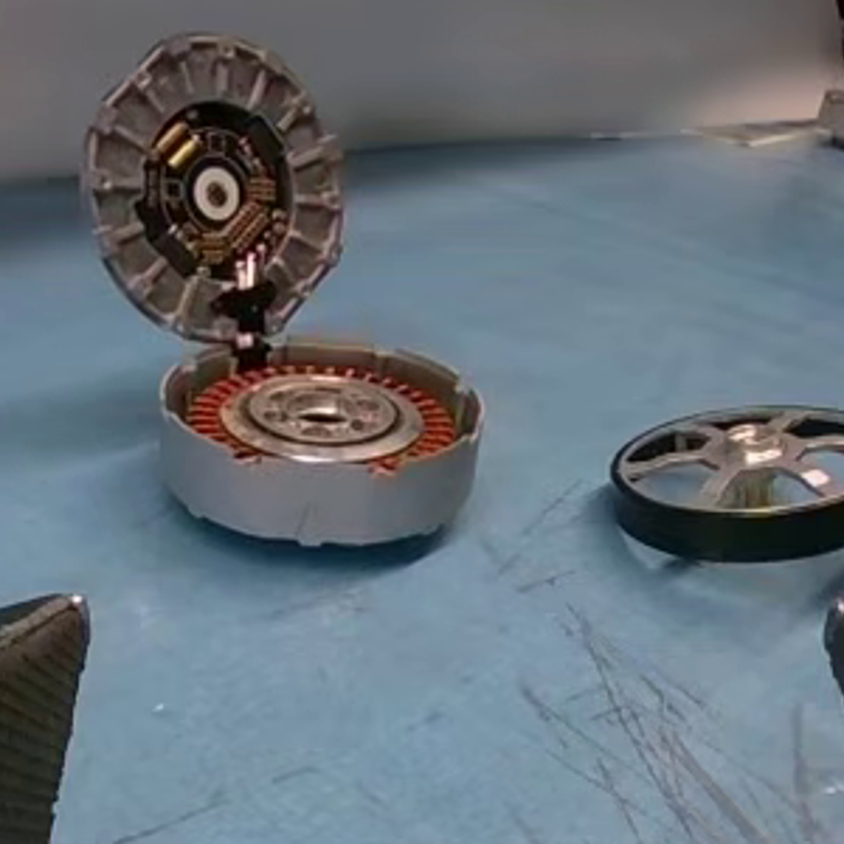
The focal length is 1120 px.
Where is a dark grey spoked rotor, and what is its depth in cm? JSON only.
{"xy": [749, 482], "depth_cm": 31.9}
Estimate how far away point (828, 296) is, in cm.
55.8
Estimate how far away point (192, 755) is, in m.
0.236
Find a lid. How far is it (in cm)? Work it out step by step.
Location: (212, 164)
Endpoints: (115, 90), (314, 289)
Span in the image = √((314 - 115)² + (289 - 90)²) = 281 px
Physical span ≈ 8.8 cm
Depth = focal length · physical span / span in the image = 1120 · 8.8 / 281 = 35.1 cm
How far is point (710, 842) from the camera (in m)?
0.228
